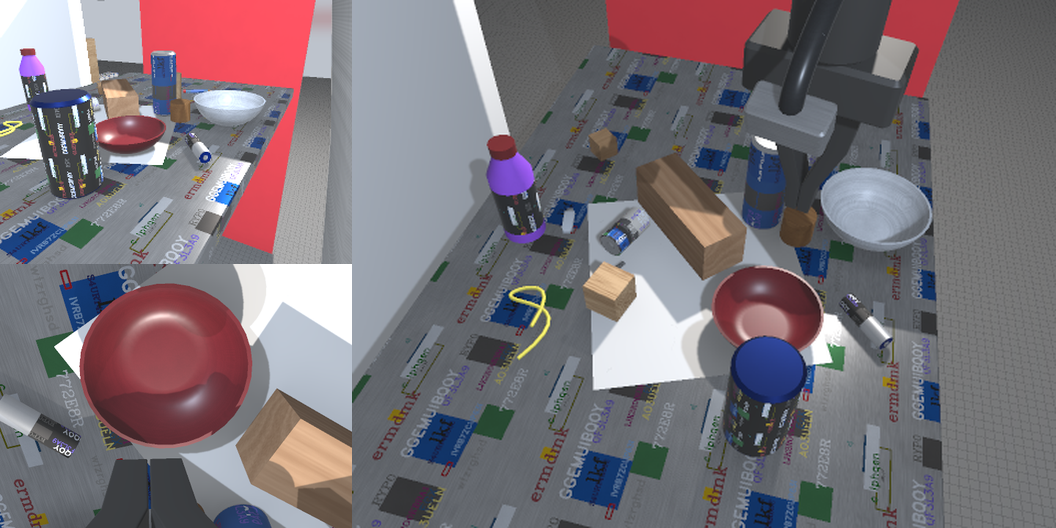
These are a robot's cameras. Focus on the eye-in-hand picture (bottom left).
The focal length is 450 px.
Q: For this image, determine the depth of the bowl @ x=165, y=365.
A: 0.355 m or so.
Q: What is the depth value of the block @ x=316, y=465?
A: 0.330 m or so.
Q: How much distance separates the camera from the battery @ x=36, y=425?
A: 0.350 m.
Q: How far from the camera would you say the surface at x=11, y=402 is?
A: Depth: 0.347 m.
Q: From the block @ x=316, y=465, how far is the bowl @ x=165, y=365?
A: Just about 0.134 m.
